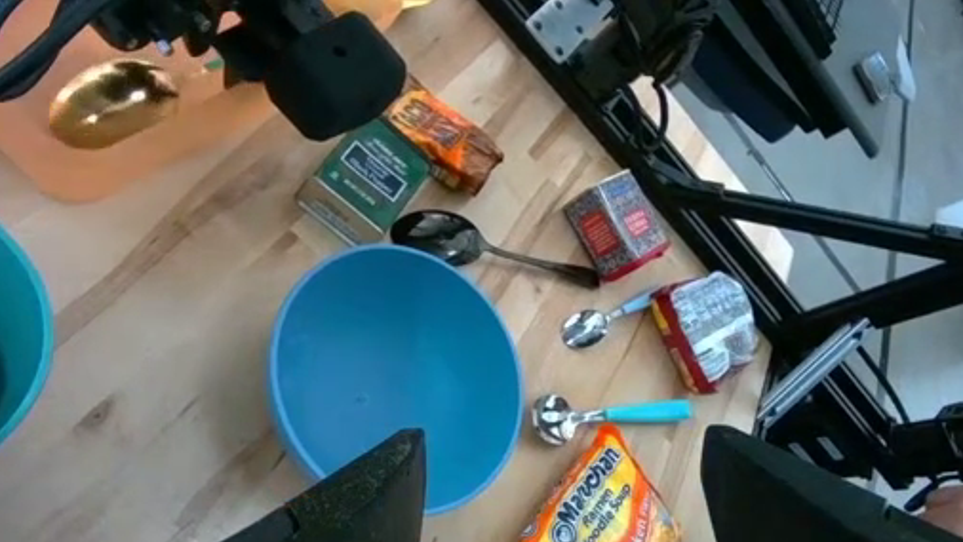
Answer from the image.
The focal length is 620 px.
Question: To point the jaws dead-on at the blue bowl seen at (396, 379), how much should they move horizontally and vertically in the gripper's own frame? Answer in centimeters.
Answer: Left by 8.4 centimeters / down by 10.0 centimeters.

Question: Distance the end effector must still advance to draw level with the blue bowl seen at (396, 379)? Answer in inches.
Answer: 10.5 inches.

